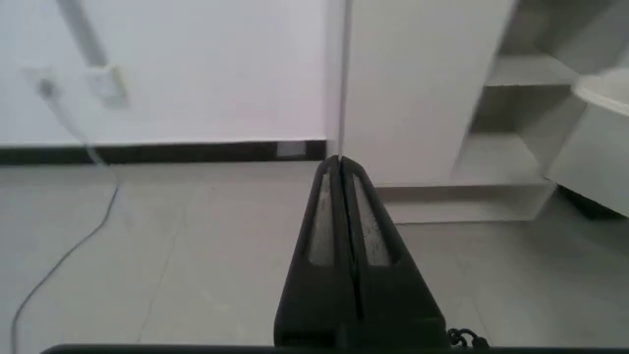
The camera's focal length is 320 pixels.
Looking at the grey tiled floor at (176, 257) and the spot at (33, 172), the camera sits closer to the grey tiled floor at (176, 257).
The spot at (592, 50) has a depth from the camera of 0.514 m.
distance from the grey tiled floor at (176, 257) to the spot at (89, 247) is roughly 0.187 m
